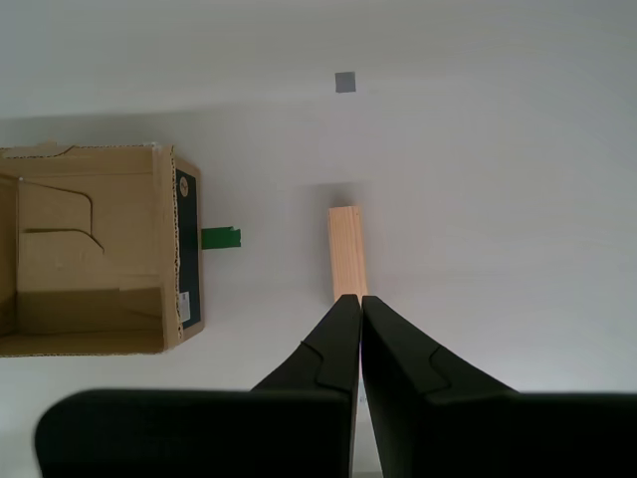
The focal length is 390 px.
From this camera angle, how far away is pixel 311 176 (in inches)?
18.79

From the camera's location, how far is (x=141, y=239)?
0.465 meters

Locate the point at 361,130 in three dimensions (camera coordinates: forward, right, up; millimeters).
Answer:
(477, 46, 136)

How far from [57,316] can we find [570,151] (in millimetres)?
655

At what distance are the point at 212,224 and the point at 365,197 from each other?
19.2cm

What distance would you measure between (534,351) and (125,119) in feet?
1.907

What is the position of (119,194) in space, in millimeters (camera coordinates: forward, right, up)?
(466, -247, 56)

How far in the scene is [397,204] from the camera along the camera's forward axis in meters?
0.474

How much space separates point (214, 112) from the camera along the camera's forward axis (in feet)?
1.584

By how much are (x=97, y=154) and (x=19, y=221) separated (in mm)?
170

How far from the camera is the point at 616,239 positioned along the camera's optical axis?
1.528 feet

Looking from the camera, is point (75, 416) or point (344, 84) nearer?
point (75, 416)

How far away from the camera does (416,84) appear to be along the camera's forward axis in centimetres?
47.6

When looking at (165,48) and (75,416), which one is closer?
(75,416)

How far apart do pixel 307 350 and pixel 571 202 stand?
0.504 m

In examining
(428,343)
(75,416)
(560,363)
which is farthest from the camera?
(560,363)

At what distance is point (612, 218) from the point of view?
0.466m

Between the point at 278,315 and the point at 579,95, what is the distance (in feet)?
1.498

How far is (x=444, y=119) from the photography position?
1.557 ft

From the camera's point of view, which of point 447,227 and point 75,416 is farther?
point 447,227

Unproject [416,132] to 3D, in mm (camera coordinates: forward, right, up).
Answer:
(475, 113, 133)

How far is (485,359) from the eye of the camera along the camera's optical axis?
467 mm

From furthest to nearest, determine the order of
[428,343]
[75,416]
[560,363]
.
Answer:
1. [560,363]
2. [428,343]
3. [75,416]
